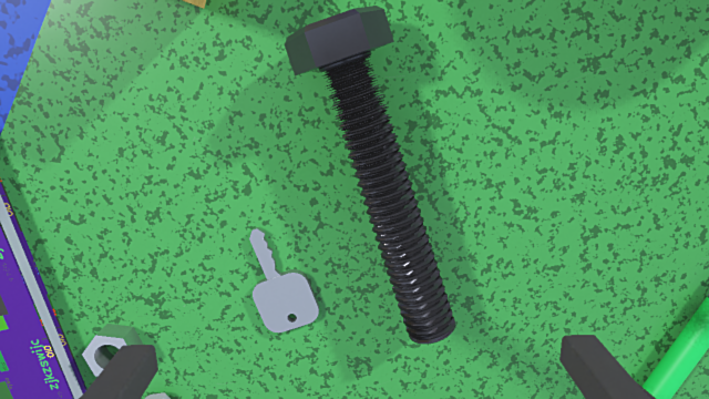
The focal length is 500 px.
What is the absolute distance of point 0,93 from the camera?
19.1 centimetres

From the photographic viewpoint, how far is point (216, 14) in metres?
0.184

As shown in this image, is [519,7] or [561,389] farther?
[561,389]

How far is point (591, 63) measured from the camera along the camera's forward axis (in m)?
0.188

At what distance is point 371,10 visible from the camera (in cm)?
16.1

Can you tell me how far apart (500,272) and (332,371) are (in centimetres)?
8.5

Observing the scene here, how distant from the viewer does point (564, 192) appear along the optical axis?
0.200 m

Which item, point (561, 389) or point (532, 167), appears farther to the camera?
point (561, 389)

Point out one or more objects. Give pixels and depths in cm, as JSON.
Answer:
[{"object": "nut", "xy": [109, 336], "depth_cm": 20.5}, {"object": "key", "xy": [281, 290], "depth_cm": 20.7}, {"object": "bolt", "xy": [378, 162], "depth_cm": 17.3}]

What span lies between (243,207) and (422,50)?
3.66 inches

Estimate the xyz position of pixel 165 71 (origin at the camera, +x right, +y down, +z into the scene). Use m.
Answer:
(-0.071, -0.048, 0.189)

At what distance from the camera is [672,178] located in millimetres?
199

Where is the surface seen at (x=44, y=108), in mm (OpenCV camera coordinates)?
(-119, -35, 192)

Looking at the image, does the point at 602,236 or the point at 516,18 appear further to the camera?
the point at 602,236

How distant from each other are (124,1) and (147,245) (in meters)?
0.094

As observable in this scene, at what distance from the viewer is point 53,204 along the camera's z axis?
202mm

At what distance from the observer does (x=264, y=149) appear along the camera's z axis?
0.196m

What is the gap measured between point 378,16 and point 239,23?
0.054 metres
